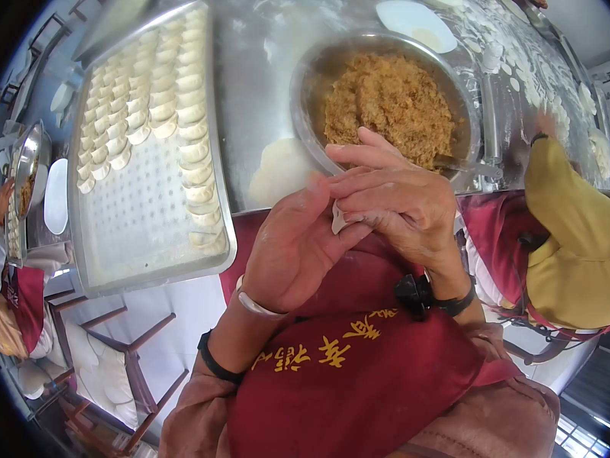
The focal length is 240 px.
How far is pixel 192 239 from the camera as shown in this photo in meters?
0.33

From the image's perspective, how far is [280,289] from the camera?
0.611 feet

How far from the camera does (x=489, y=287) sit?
1.476 ft

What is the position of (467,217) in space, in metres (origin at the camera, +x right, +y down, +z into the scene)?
(0.400, -0.029, 0.481)

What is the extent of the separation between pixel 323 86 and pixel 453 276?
1.071 feet

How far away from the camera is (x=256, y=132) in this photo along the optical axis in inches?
13.57

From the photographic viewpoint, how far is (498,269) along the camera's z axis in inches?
16.04

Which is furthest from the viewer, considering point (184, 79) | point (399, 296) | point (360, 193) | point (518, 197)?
point (518, 197)

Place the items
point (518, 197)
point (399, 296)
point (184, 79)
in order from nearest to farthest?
point (399, 296)
point (184, 79)
point (518, 197)

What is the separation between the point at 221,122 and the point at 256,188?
5.30 inches

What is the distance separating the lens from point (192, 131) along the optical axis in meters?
0.32

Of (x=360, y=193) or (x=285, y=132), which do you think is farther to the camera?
(x=285, y=132)

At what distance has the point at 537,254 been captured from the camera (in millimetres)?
297

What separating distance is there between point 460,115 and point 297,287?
0.36 metres

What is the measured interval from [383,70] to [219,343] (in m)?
0.38

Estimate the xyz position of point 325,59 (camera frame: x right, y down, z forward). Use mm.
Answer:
(24, -252, 284)

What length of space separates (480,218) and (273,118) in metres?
0.50

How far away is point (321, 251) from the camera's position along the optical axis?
21.5 cm

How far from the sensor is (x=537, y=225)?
0.35m

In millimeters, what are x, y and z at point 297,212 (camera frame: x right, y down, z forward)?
(-5, -12, 164)

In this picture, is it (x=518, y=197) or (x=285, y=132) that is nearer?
(x=285, y=132)

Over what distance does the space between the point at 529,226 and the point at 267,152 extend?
59.8 cm
